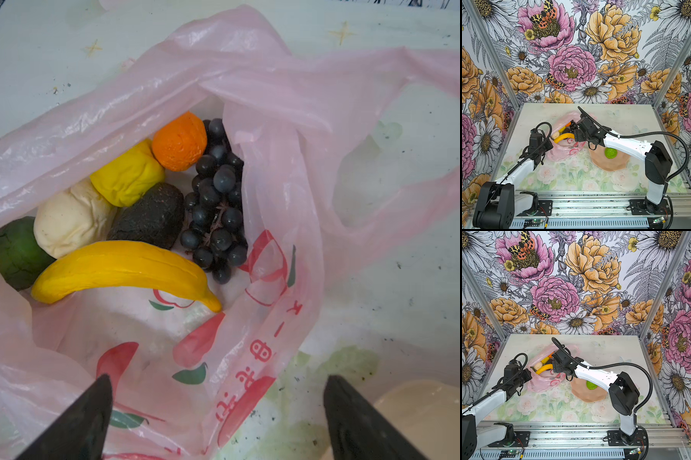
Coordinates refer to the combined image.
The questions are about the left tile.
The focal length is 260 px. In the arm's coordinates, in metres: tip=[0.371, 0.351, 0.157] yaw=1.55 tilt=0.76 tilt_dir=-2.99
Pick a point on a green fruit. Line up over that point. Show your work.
Green fruit: at (18, 253)
Spot straight below the gripper: (236, 358)
Error right in the picture ≈ -0.197 m
Error up in the picture ≈ 0.082 m
Picture right, in the arm's axes = (cos(yaw), sin(yaw)) = (cos(1.55), sin(1.55)) = (0.021, 1.000)
Picture up, in the arm's axes = (-sin(yaw), cos(yaw)) = (-1.000, 0.021)
Move = error right × picture right + error up × picture up = -0.197 × (0.021, 1.000) + 0.082 × (-1.000, 0.021) = (-0.086, -0.195) m
Goal = tip + move = (0.371, 0.351) + (-0.086, -0.195) = (0.285, 0.156) m
Distance to move = √((-0.086)² + (-0.195)²) = 0.213 m
Already lined up (within 0.02 m)? 0.213 ≥ 0.02, so no
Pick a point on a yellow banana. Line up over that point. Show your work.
Yellow banana: at (120, 267)
Spot straight below the gripper: (236, 358)
Error right in the picture ≈ -0.081 m
Error up in the picture ≈ 0.059 m
Picture right, in the arm's axes = (cos(yaw), sin(yaw)) = (cos(1.55), sin(1.55)) = (0.021, 1.000)
Picture up, in the arm's axes = (-sin(yaw), cos(yaw)) = (-1.000, 0.021)
Move = error right × picture right + error up × picture up = -0.081 × (0.021, 1.000) + 0.059 × (-1.000, 0.021) = (-0.061, -0.080) m
Goal = tip + move = (0.371, 0.351) + (-0.061, -0.080) = (0.310, 0.271) m
Distance to move = √((-0.061)² + (-0.080)²) = 0.101 m
Already lined up (within 0.02 m)? 0.101 ≥ 0.02, so no
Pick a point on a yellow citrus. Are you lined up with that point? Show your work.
Yellow citrus: at (126, 174)
Spot straight below the gripper: (236, 358)
Error right in the picture ≈ -0.097 m
Error up in the picture ≈ 0.145 m
Picture right, in the arm's axes = (cos(yaw), sin(yaw)) = (cos(1.55), sin(1.55)) = (0.021, 1.000)
Picture up, in the arm's axes = (-sin(yaw), cos(yaw)) = (-1.000, 0.021)
Move = error right × picture right + error up × picture up = -0.097 × (0.021, 1.000) + 0.145 × (-1.000, 0.021) = (-0.147, -0.094) m
Goal = tip + move = (0.371, 0.351) + (-0.147, -0.094) = (0.224, 0.257) m
Distance to move = √((-0.147)² + (-0.094)²) = 0.174 m
Lined up (within 0.02 m)? 0.174 ≥ 0.02, so no
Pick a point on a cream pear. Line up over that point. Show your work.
Cream pear: at (71, 223)
Spot straight below the gripper: (236, 358)
Error right in the picture ≈ -0.140 m
Error up in the picture ≈ 0.101 m
Picture right, in the arm's axes = (cos(yaw), sin(yaw)) = (cos(1.55), sin(1.55)) = (0.021, 1.000)
Picture up, in the arm's axes = (-sin(yaw), cos(yaw)) = (-1.000, 0.021)
Move = error right × picture right + error up × picture up = -0.140 × (0.021, 1.000) + 0.101 × (-1.000, 0.021) = (-0.104, -0.138) m
Goal = tip + move = (0.371, 0.351) + (-0.104, -0.138) = (0.267, 0.213) m
Distance to move = √((-0.104)² + (-0.138)²) = 0.173 m
Already lined up (within 0.02 m)? 0.173 ≥ 0.02, so no
